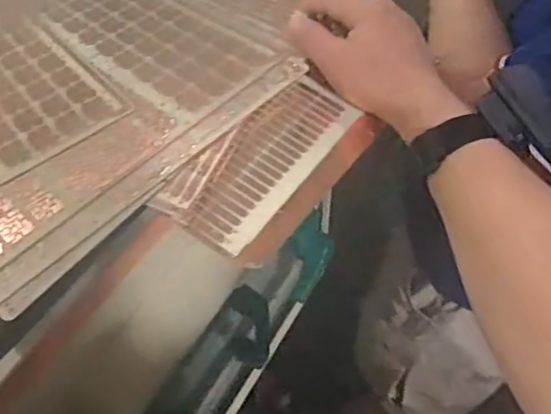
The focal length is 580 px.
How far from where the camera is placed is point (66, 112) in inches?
16.67

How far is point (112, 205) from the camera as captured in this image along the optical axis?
37.8 cm

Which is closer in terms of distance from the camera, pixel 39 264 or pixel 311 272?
pixel 39 264

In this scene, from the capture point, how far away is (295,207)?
42.1 cm

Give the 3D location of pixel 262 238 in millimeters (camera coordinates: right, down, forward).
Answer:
(-11, 19, 395)

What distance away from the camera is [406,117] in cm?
44.6

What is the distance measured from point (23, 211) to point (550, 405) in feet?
1.043

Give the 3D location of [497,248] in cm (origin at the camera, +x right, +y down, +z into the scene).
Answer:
(12.4, 2.0, 38.4)

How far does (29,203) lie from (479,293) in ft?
0.936

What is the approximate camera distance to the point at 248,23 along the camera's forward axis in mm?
513

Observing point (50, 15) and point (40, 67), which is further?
point (50, 15)

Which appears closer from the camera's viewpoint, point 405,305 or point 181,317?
point 181,317

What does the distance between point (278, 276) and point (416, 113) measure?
0.463 meters

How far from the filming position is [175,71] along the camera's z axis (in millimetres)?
465

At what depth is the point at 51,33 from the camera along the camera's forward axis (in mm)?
482

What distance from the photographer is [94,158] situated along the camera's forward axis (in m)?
0.398

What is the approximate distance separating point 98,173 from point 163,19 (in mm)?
192

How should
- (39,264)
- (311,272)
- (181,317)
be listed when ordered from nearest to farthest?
(39,264), (181,317), (311,272)

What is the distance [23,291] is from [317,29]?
0.301 m

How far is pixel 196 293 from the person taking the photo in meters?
0.586

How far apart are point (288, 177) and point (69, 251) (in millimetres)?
160

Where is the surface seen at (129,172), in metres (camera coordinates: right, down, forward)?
(-0.102, -0.023, 0.394)

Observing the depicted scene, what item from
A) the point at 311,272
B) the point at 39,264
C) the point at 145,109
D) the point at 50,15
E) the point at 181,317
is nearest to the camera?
the point at 39,264
